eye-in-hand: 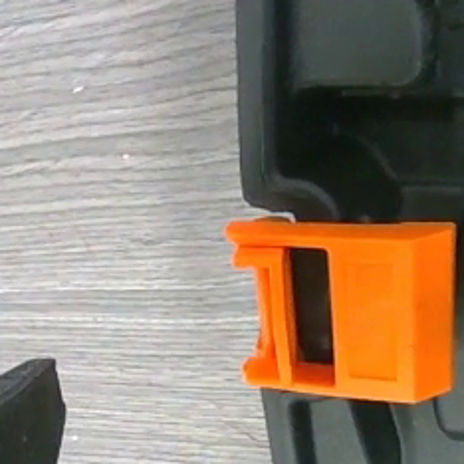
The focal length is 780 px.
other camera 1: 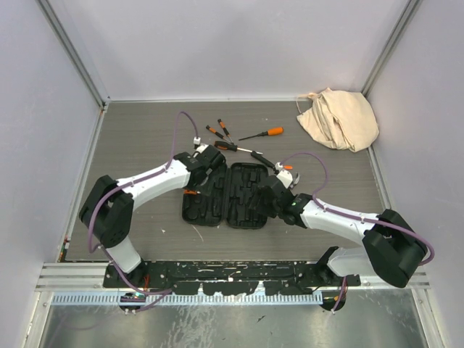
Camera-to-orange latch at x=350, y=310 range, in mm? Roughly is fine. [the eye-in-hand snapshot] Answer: The distance between the camera and the orange latch at x=350, y=310 comes out to 154 mm.
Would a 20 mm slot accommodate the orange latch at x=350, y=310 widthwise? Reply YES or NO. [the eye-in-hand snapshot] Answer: NO
